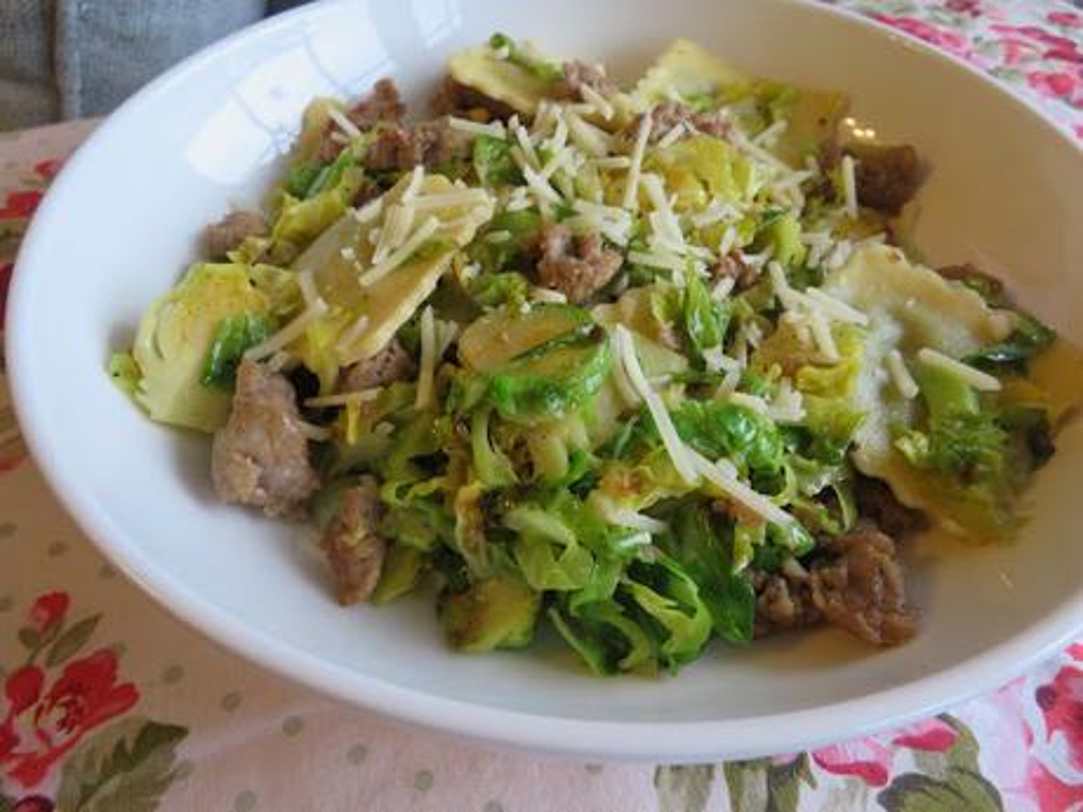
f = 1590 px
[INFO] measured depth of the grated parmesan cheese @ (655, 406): 275 millimeters.
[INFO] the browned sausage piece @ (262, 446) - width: 17 millimeters.
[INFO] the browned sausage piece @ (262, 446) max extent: 27 millimeters.
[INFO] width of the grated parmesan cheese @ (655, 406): 3 millimeters.
